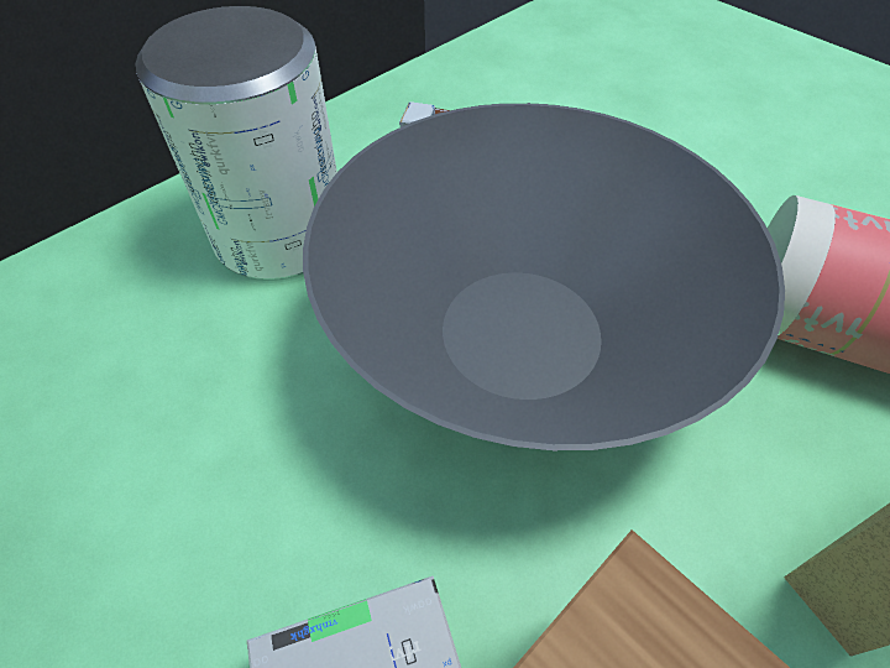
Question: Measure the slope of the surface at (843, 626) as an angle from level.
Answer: ~90 degrees

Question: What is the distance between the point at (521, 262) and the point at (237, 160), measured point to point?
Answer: ~0.146 m

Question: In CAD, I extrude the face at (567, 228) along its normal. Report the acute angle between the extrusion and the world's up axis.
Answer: ~47 degrees

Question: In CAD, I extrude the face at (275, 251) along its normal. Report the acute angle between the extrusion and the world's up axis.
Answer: ~90 degrees

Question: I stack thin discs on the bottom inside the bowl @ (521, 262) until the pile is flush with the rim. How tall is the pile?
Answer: ~0.064 m

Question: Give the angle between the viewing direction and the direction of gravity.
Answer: ~37 degrees

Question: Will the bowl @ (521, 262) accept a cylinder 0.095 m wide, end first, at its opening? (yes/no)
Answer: yes

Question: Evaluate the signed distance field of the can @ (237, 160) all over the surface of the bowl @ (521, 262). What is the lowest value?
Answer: ~0.018 m

